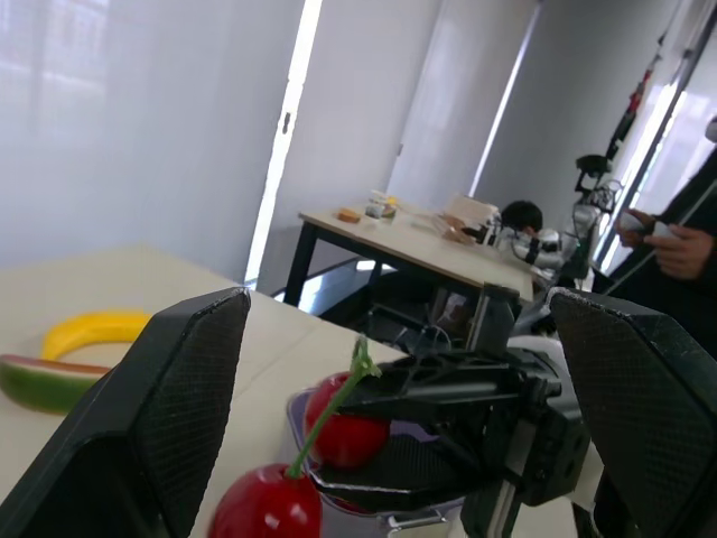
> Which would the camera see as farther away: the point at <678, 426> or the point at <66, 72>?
the point at <66, 72>
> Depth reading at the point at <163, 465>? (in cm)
about 6.3cm
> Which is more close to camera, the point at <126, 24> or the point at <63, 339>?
the point at <63, 339>
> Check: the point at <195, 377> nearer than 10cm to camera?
yes
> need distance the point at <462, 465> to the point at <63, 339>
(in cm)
about 47.3cm
